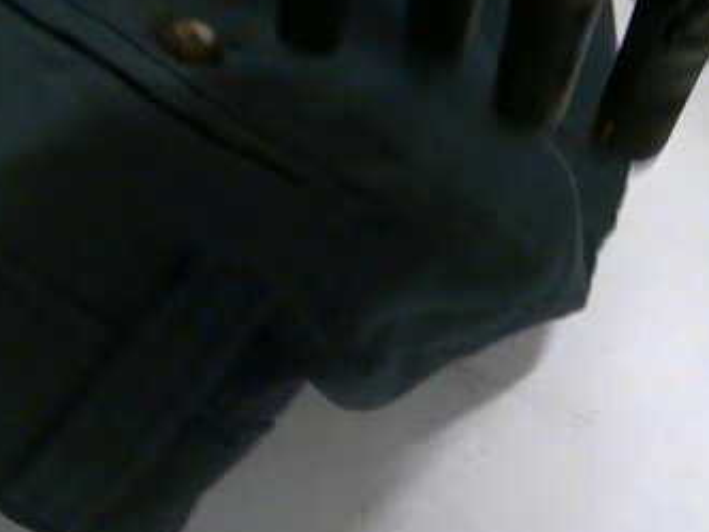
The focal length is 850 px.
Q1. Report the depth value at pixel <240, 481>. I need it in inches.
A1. About 7.1 inches from the camera.

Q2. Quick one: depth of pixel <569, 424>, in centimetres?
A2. Approximately 25.2 centimetres.

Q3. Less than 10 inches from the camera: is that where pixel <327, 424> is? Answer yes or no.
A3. Yes.

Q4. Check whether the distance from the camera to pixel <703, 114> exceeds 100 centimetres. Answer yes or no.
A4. No.

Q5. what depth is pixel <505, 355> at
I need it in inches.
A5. Estimated at 10.1 inches.

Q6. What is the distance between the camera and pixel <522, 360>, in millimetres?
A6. Pixel <522, 360> sits about 261 millimetres away.

